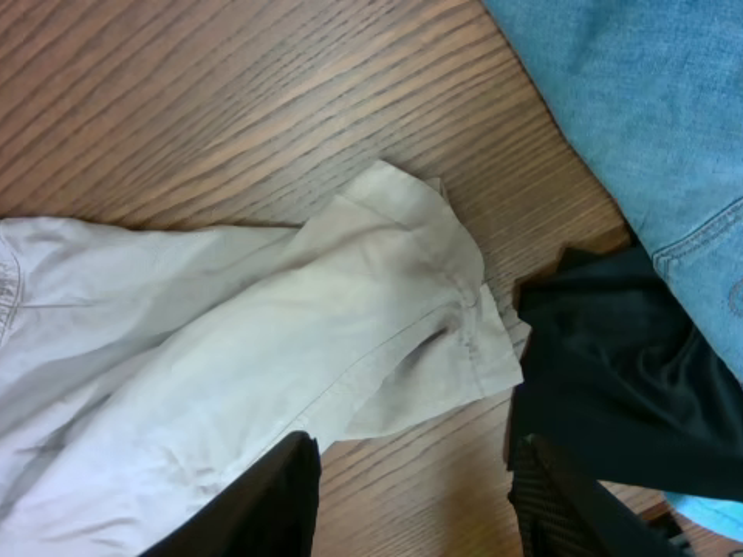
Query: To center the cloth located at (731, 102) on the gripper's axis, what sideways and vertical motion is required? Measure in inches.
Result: Go 5.9 inches to the right and 1.9 inches up.
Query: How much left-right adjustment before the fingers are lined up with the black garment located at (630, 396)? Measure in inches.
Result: It's 5.3 inches to the right.
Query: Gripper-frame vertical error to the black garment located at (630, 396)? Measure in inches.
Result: Go 5.0 inches down.
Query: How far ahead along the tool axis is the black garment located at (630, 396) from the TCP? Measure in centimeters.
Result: Estimated 18.4 centimeters.
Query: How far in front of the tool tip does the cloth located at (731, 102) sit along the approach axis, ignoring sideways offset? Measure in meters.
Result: Roughly 0.181 meters ahead of the tips.
